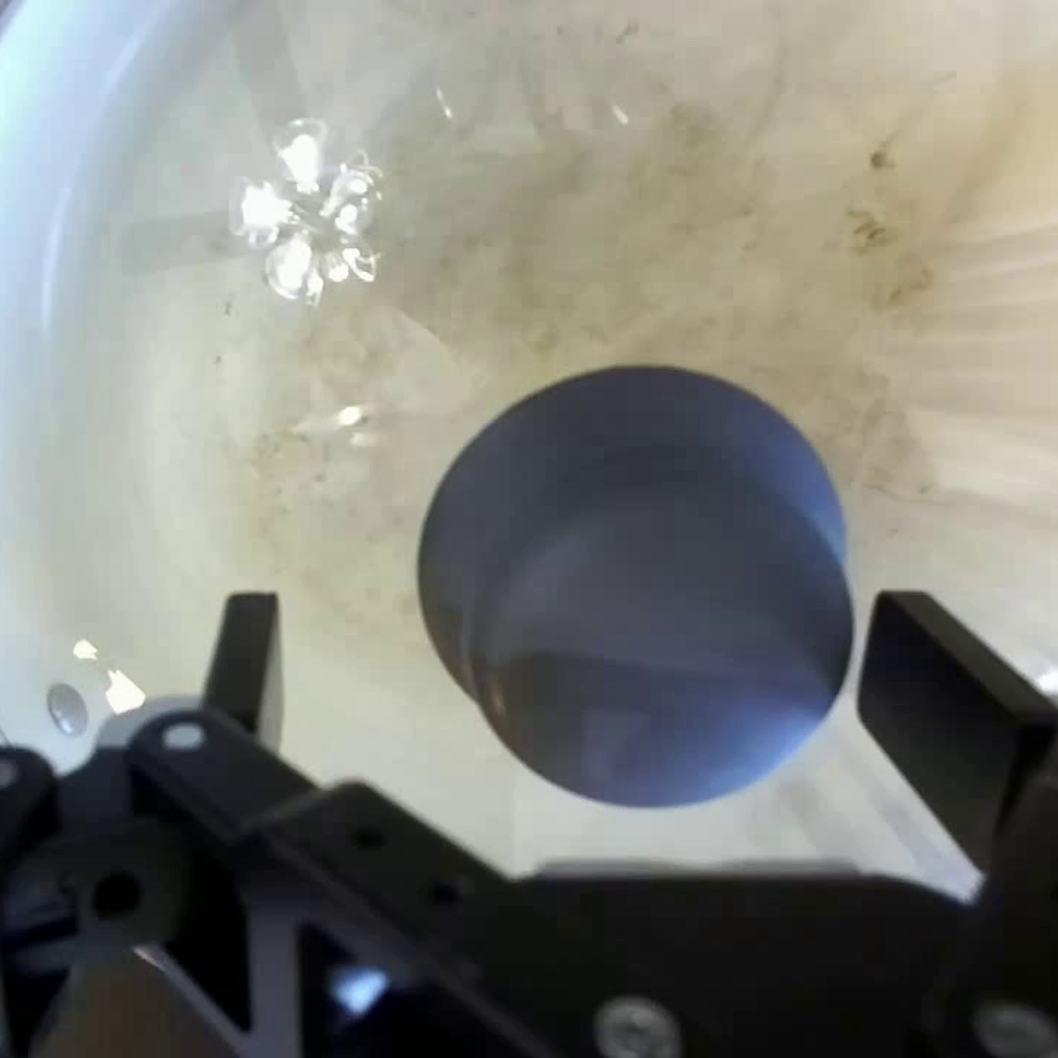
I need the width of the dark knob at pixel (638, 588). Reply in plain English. For the dark knob at pixel (638, 588), the width is 6.0 cm.
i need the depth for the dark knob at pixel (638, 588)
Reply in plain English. The dark knob at pixel (638, 588) is at a depth of 14.0 cm.
